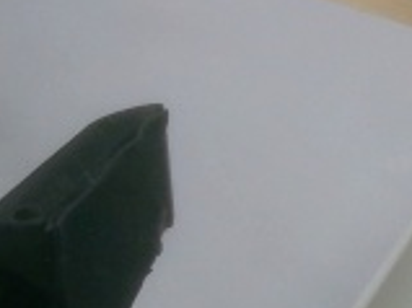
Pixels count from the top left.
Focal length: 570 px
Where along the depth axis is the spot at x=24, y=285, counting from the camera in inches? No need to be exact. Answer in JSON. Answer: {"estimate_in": 3}
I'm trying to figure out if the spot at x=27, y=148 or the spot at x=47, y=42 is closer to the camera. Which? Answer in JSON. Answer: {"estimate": "spot at x=27, y=148"}
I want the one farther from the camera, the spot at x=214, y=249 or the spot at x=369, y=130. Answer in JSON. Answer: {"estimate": "spot at x=369, y=130"}
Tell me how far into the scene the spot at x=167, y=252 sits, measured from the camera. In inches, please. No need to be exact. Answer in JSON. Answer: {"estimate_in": 12}
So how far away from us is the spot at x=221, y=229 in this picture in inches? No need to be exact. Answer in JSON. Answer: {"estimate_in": 12}
